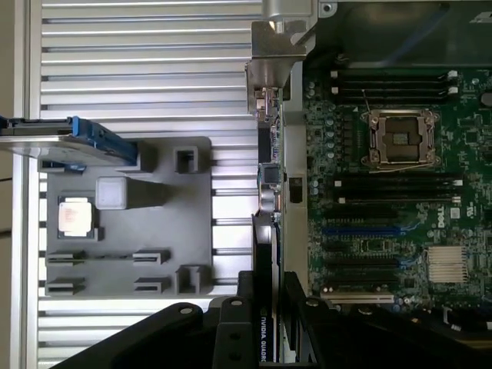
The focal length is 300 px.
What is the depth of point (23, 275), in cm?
40.3
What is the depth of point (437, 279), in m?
0.37
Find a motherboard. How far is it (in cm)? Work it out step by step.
Location: (400, 137)
Edge pixels: (397, 70), (400, 311)
Size in pixels = √((400 − 397)² + (311 − 70)²) = 241 px
Actual size ≈ 30.3 cm
Depth = focal length × actual size ÷ size in pixels = 300 × 30.3 ÷ 241 = 37.7 cm
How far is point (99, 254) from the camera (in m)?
0.40
